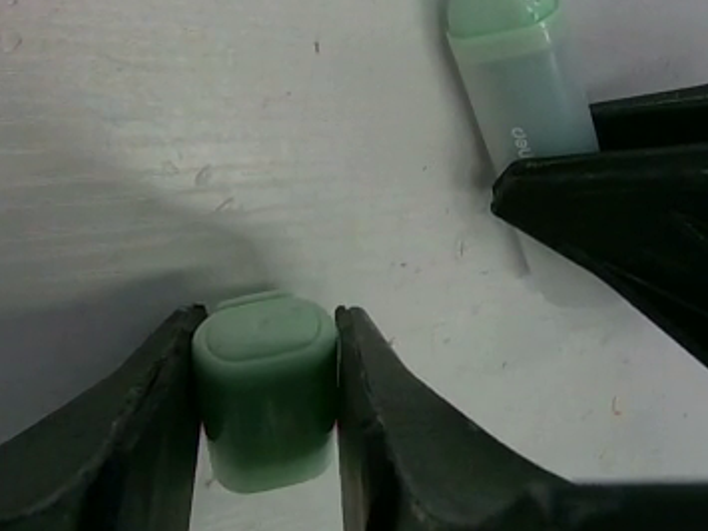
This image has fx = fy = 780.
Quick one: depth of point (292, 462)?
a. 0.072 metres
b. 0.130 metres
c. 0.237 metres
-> b.
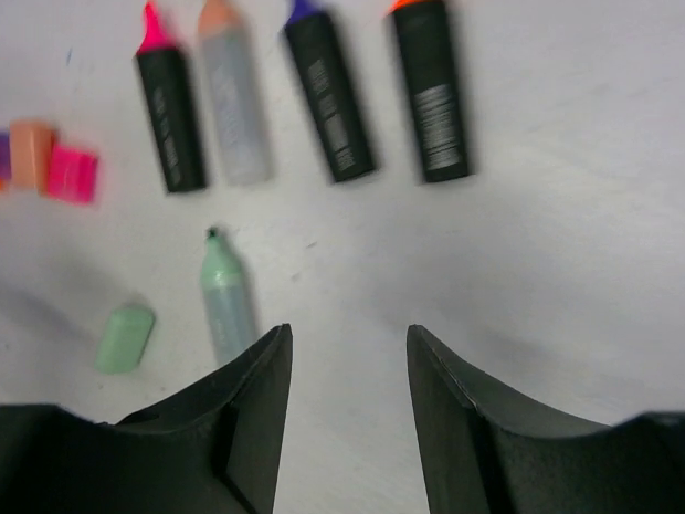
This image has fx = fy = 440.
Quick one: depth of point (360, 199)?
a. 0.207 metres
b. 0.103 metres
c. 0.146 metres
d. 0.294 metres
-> a.
